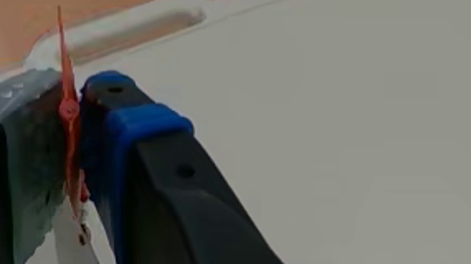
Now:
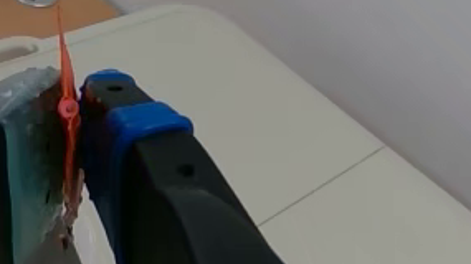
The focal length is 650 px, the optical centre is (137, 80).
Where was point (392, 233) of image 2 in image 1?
out of view
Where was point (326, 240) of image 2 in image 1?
out of view
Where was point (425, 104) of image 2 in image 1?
out of view
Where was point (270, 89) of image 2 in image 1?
out of view
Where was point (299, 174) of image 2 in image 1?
out of view
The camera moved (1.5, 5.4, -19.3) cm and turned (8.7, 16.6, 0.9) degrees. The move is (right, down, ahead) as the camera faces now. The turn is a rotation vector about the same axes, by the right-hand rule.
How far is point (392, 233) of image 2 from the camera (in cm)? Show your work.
Same point in image 1: out of view, so can't triangulate
Depth by eye: about 52.2 cm
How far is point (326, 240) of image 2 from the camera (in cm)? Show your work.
Same point in image 1: out of view, so can't triangulate
Depth by eye: about 50.5 cm
